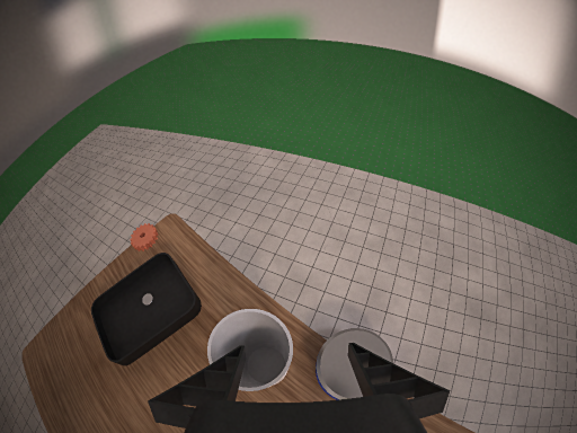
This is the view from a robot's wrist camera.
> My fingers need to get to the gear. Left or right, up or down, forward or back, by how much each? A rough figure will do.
left 25 cm, up 4 cm, forward 26 cm
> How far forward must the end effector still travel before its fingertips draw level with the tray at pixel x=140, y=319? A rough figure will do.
17 cm
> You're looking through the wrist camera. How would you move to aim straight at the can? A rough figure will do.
right 5 cm, down 8 cm
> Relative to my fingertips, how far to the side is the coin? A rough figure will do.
left 21 cm
